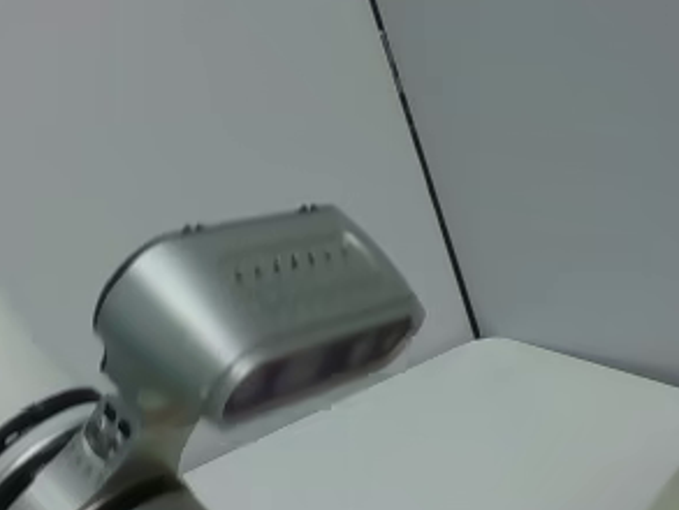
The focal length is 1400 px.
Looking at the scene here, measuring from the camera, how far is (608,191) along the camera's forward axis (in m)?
0.812

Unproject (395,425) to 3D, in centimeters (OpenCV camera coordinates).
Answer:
(3.6, 10.9, 90.1)

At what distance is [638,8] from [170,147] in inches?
13.06

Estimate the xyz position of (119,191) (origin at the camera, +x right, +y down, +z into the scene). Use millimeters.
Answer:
(-142, -41, 903)

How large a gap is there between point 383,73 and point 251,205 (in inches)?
5.23

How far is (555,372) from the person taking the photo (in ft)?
2.966

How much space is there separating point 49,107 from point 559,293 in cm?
34.5

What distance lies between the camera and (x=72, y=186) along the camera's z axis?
88.9 centimetres

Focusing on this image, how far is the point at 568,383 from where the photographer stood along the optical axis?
0.879 meters

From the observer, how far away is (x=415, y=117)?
0.982 m

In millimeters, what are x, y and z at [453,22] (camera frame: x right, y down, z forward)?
(72, -148, 886)

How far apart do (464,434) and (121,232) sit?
0.255m

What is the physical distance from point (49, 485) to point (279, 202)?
0.569 m

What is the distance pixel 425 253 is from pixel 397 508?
0.891 ft

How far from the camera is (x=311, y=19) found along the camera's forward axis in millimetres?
945

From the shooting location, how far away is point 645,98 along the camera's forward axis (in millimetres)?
746

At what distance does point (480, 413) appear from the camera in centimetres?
87.6

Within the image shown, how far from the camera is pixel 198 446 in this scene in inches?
37.35
